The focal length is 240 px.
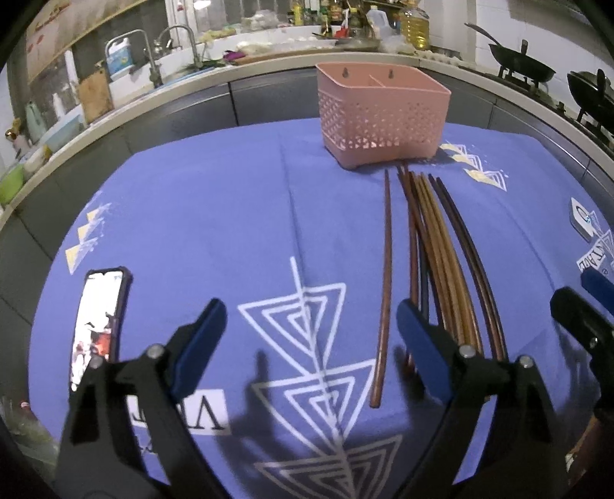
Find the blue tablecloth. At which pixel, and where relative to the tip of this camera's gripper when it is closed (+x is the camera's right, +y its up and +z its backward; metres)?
(215, 215), offset (-0.102, 0.064, -0.107)

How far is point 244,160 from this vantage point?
1.009 feet

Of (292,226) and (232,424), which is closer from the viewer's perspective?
(232,424)

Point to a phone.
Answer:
(98, 323)

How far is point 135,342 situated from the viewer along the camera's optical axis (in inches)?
5.91

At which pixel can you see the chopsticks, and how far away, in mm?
(434, 246), 193 mm

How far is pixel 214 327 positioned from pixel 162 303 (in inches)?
4.70

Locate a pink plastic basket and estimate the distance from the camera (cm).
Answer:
(382, 123), 23.7 cm

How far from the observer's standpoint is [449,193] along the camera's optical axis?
0.243 m

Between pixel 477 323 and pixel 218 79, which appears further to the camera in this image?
pixel 218 79

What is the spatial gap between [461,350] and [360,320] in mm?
99

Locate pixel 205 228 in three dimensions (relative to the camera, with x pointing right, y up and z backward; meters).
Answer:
(-0.109, 0.015, -0.226)

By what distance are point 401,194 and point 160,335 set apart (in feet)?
0.899

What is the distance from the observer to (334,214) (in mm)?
228

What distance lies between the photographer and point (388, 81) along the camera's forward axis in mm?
277

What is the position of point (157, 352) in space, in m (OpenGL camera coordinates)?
(-0.054, -0.038, -0.064)

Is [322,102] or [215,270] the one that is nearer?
[215,270]

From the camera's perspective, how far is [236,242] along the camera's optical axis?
8.34 inches

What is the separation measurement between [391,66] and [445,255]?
0.920 feet

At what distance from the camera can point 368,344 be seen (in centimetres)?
15.1

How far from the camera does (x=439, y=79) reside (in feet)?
2.142
